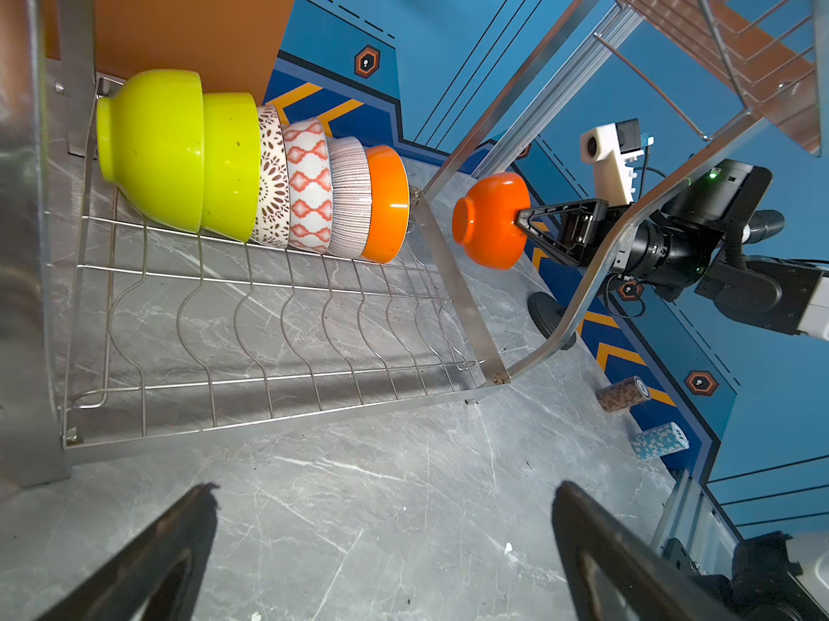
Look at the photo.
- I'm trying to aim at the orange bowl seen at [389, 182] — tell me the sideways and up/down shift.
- 0.2 cm right / 3.6 cm up
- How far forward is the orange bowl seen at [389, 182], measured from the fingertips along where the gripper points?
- 27.8 cm
